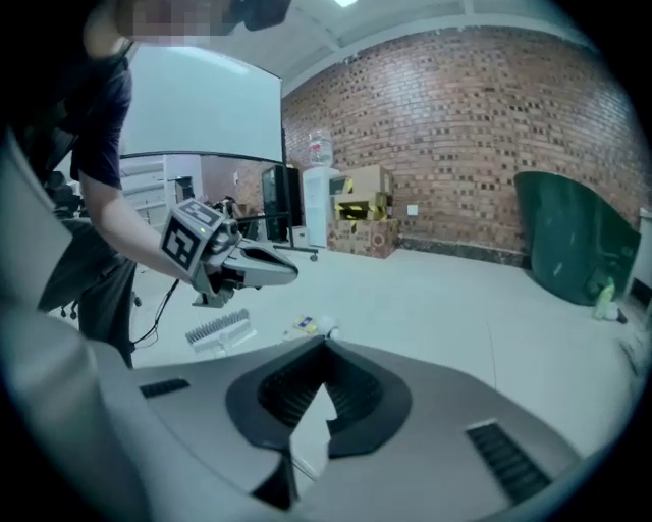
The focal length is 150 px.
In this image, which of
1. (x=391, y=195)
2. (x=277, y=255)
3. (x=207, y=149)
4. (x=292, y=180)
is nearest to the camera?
(x=277, y=255)

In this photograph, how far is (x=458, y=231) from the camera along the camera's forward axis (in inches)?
42.06

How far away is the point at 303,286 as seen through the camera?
2.680ft

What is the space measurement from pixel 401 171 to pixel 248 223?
2152mm

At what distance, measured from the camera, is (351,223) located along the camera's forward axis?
4.206 ft

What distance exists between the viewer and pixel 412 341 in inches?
16.62

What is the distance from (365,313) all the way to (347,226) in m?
0.882

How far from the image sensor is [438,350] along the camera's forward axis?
14.38 inches

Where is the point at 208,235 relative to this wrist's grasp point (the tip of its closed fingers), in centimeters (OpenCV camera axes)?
(-13.1, -7.9, 4.8)

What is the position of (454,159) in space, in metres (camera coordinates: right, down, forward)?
(1.081, -0.816, 0.920)

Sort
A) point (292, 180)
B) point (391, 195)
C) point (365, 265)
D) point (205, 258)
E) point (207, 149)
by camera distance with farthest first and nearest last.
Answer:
1. point (292, 180)
2. point (391, 195)
3. point (365, 265)
4. point (207, 149)
5. point (205, 258)

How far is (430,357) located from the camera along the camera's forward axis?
0.350m

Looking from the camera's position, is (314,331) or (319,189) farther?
(319,189)

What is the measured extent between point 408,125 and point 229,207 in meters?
2.586

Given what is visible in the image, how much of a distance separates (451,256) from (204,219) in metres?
1.619

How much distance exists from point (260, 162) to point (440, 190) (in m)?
3.031

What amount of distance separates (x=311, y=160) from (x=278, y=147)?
0.511m

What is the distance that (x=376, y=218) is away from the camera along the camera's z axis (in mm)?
1176

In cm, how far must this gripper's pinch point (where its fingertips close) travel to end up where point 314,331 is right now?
43.9

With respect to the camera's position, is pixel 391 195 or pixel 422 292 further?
pixel 391 195

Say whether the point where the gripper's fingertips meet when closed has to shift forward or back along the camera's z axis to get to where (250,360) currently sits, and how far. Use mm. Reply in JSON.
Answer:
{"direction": "back", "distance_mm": 38}

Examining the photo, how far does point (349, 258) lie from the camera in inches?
49.01

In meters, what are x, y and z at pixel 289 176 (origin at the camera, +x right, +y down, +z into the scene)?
(-0.477, -1.089, 1.911)

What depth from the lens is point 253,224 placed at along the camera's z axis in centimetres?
216.5

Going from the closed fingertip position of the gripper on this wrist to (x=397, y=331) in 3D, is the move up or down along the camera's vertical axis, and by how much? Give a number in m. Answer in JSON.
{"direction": "down", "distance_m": 0.204}

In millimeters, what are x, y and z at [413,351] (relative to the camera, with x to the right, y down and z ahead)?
(265, 283, 384)

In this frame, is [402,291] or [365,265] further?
[365,265]
